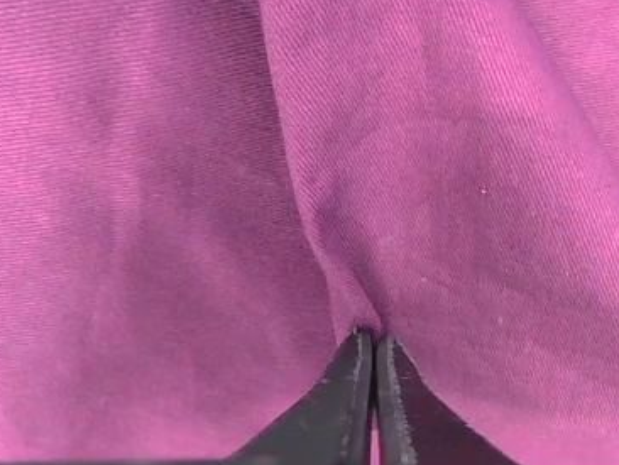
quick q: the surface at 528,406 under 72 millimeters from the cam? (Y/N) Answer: N
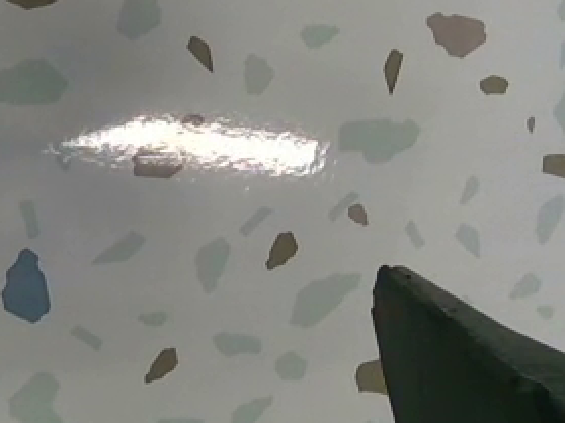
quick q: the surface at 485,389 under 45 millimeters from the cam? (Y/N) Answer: N
